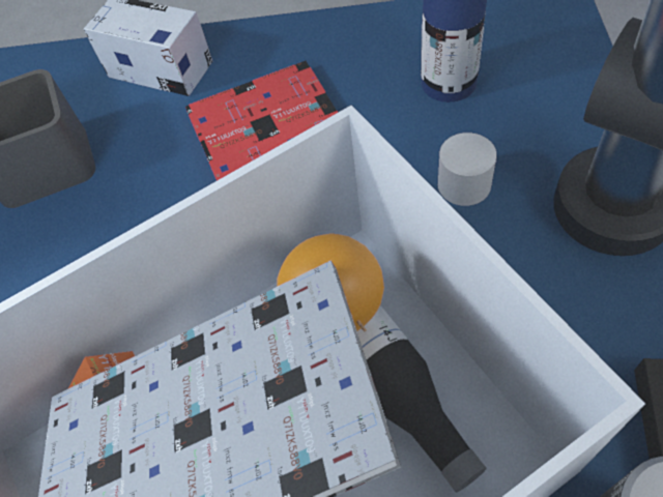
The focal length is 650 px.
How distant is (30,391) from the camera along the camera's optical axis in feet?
1.747

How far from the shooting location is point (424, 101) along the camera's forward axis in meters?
0.742

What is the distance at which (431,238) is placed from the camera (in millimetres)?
503

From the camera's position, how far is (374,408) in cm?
36.7

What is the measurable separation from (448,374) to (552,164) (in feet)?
0.858

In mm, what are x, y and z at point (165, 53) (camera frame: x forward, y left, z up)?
(732, 188, 221)

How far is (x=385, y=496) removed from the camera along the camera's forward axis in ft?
1.702

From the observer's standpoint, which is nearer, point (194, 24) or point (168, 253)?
point (168, 253)

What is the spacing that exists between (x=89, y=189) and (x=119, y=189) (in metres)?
0.035

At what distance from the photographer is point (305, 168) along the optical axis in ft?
1.739

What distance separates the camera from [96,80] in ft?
2.681

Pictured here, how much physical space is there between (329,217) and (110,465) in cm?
28.8

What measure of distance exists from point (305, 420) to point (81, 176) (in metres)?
0.468

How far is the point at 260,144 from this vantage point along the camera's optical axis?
2.342ft

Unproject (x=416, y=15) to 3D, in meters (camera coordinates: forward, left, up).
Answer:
(0.821, -0.108, 0.296)
